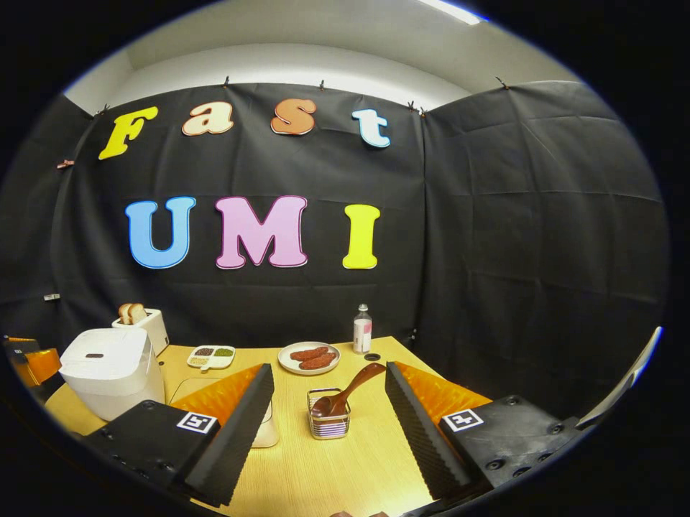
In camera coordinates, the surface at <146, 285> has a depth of 65.6 cm.
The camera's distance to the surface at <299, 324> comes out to 88.9 cm.
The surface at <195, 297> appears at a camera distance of 74.2 cm.
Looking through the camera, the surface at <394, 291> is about 104.8 cm away.
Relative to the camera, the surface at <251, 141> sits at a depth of 78.6 cm.
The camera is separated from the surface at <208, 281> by 76.1 cm.
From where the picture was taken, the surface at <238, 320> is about 80.5 cm away.
